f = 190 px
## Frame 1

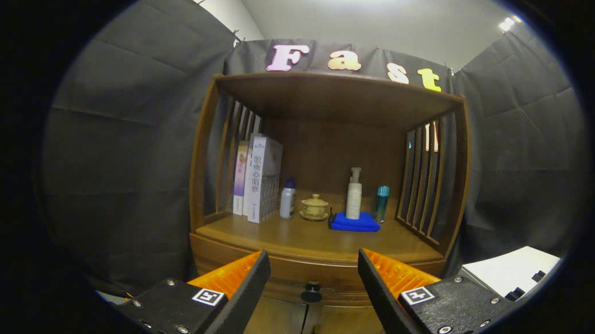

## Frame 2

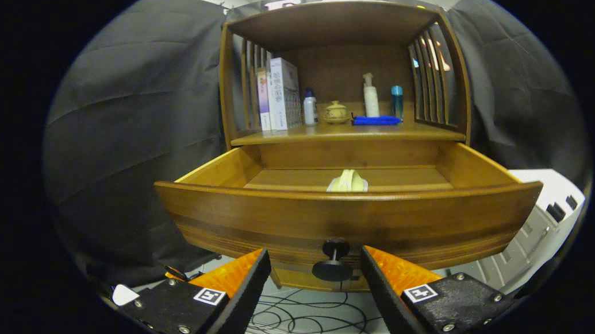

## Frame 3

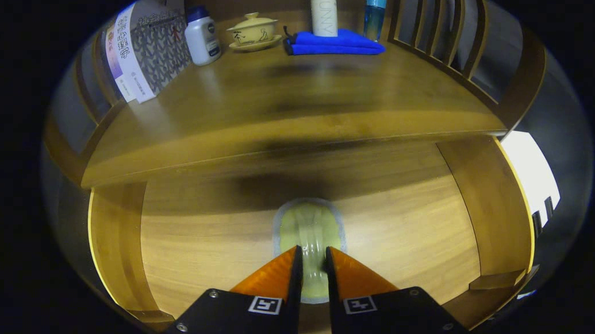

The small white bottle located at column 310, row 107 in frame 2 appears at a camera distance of 21.5 inches.
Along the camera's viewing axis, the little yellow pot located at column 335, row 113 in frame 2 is 21.5 inches out.
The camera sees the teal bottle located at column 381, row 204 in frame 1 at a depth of 20.3 inches.
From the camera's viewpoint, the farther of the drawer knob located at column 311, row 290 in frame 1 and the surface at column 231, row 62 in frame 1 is the surface at column 231, row 62 in frame 1.
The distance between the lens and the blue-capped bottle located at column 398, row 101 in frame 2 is 19.8 inches.
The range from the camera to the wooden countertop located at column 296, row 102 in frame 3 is 5.7 inches.
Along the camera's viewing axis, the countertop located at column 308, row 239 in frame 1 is 15.0 inches out.
